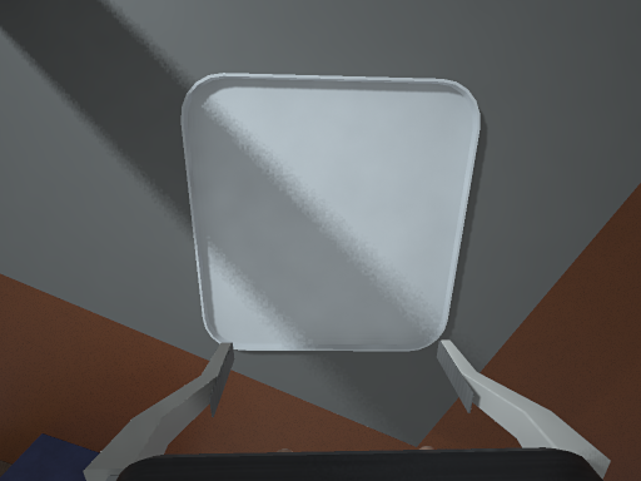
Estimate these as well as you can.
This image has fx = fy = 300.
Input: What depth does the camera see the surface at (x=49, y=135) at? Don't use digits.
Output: Twenty-six centimetres
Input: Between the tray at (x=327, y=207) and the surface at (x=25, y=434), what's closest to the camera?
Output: The tray at (x=327, y=207)
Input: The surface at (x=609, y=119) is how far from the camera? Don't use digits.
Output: Twenty-six centimetres
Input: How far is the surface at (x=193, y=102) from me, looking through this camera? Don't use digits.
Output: Twenty-five centimetres
